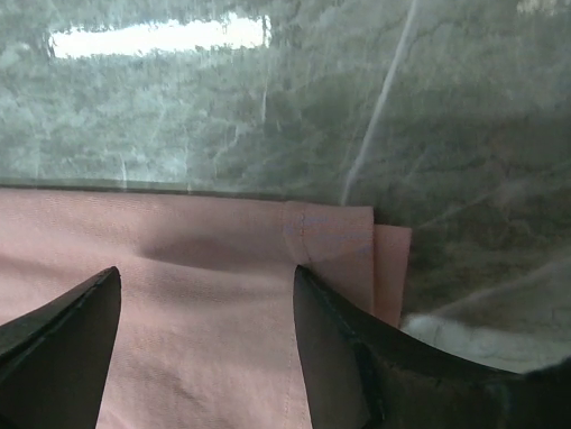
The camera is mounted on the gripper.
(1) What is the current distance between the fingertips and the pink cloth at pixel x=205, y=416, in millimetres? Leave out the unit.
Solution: 69
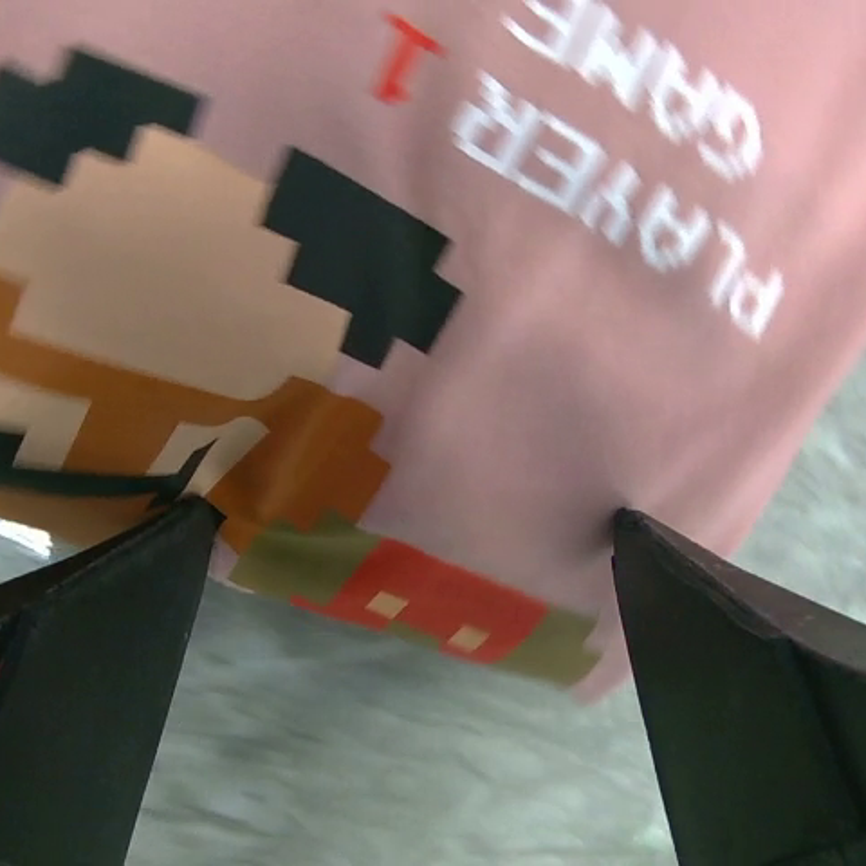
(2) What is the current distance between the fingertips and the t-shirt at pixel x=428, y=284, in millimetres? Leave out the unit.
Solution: 49
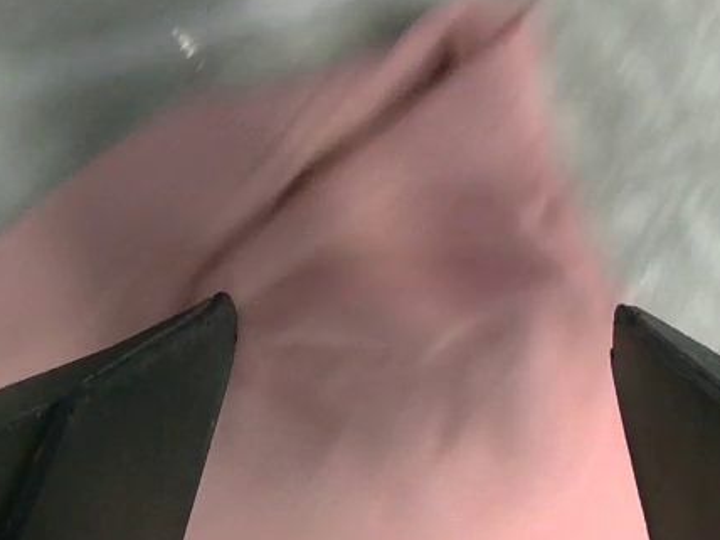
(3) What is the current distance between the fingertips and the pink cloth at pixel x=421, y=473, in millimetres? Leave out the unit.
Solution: 86
